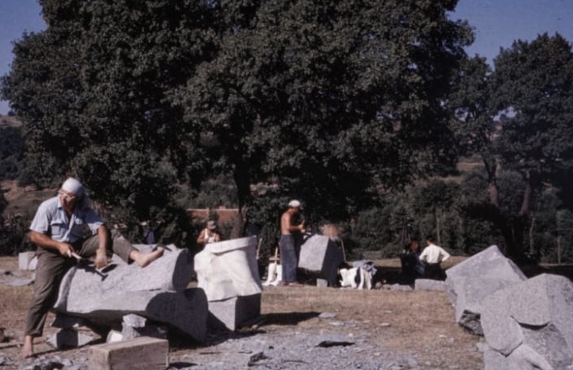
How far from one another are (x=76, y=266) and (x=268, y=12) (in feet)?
33.3

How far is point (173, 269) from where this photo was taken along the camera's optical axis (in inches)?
323

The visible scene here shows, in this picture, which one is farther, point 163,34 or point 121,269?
point 163,34

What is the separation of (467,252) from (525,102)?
16.2 metres

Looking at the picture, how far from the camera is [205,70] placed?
53.5 feet

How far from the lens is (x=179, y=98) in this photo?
16970 mm

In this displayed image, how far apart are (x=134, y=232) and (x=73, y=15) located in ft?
22.7

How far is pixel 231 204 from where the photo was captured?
43.3 meters

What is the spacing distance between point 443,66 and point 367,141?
3758 millimetres

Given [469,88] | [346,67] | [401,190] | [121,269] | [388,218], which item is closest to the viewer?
[121,269]

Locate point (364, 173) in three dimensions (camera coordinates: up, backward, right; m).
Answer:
(0.31, -18.44, 2.07)

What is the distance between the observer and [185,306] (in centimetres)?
837

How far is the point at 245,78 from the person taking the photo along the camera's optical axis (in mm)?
16137

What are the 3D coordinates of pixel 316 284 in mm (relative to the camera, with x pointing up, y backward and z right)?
(-2255, -15655, 683)

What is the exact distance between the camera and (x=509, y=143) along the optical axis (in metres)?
43.0

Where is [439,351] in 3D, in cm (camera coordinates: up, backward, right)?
(-196, -812, 179)

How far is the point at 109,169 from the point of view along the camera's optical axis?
61.1 ft

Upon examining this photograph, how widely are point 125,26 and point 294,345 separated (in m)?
11.7

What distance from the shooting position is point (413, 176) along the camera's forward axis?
19.0 m

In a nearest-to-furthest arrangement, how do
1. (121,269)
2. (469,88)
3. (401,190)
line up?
(121,269)
(401,190)
(469,88)

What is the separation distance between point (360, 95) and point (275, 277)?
479cm

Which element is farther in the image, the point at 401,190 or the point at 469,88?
the point at 469,88
